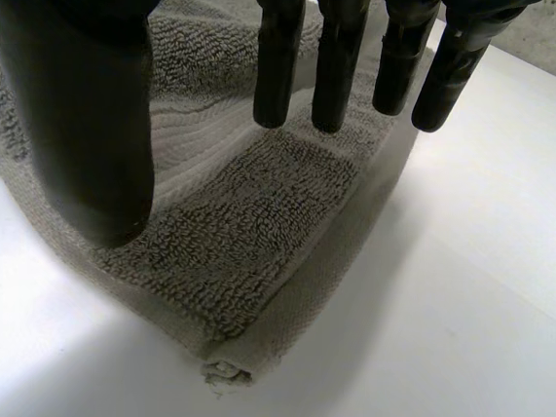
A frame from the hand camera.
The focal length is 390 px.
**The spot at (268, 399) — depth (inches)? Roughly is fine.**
4 in from the camera.

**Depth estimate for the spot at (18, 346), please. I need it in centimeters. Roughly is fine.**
It's about 10 cm away.

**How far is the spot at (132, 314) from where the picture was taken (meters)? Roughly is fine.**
That's 0.11 m.

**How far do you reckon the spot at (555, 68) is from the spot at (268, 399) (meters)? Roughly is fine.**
0.65 m

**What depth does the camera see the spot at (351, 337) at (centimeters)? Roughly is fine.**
That's 13 cm.

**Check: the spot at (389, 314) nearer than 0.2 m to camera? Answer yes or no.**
yes

